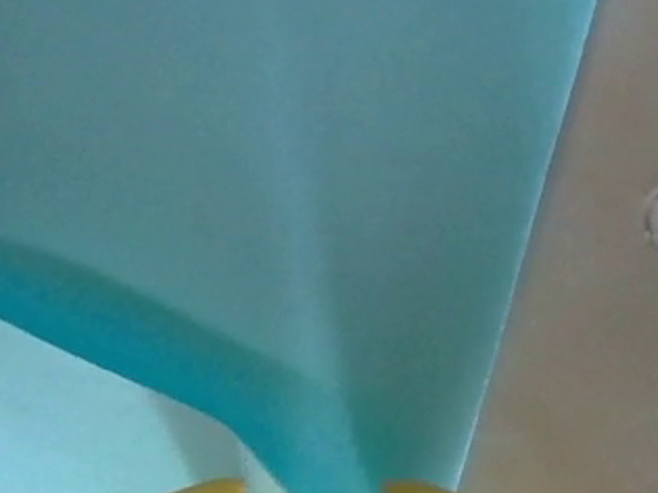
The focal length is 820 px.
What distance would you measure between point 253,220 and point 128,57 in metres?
0.027

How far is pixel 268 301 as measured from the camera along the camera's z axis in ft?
0.335

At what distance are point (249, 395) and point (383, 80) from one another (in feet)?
0.141

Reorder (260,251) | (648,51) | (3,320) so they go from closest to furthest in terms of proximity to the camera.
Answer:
(648,51)
(260,251)
(3,320)

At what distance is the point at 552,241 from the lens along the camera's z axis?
8.7cm

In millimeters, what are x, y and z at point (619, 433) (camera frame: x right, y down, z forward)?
(30, 20, 87)

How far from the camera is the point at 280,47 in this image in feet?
0.314

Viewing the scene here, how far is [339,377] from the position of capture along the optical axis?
0.099 m

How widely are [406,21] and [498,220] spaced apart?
0.078 feet

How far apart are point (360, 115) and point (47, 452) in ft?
0.231

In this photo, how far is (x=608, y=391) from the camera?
0.087 meters

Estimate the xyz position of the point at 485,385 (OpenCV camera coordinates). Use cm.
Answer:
(1.7, 1.5, 9.3)

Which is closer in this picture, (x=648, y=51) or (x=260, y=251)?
(x=648, y=51)

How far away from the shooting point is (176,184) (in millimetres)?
105

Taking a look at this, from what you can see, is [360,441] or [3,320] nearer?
[360,441]

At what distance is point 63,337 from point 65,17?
0.146 ft

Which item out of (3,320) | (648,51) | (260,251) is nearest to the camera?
(648,51)

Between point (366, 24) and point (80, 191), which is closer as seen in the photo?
point (366, 24)

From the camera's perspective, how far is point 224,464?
109 millimetres

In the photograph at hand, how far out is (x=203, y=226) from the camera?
10.4 cm

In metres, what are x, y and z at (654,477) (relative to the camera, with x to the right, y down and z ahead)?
(0.034, 0.024, 0.087)

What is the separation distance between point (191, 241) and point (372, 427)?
33 mm

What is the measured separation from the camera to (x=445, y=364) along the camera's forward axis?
0.309ft
